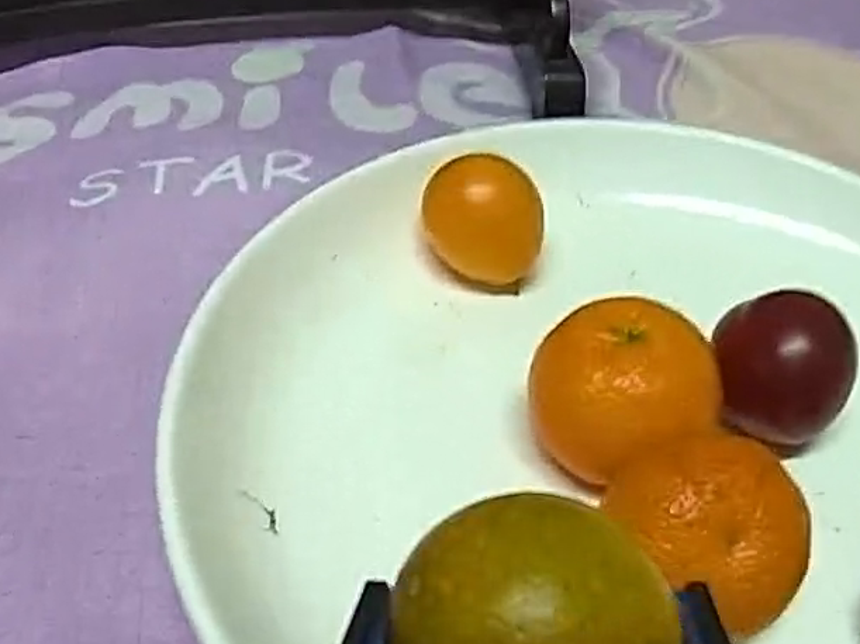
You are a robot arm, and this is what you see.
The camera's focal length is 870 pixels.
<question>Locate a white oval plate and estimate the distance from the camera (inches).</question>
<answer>(277, 391), 8.1 inches</answer>
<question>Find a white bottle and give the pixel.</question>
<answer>I don't see a white bottle.</answer>
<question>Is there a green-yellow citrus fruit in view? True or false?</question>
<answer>true</answer>
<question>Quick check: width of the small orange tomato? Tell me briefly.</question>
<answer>Around 1.4 inches, I'd say.</answer>
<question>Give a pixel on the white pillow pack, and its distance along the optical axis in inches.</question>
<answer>I can't answer that: there isn't a white pillow pack in the photo.</answer>
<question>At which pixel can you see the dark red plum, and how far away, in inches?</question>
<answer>(786, 360), 8.0 inches</answer>
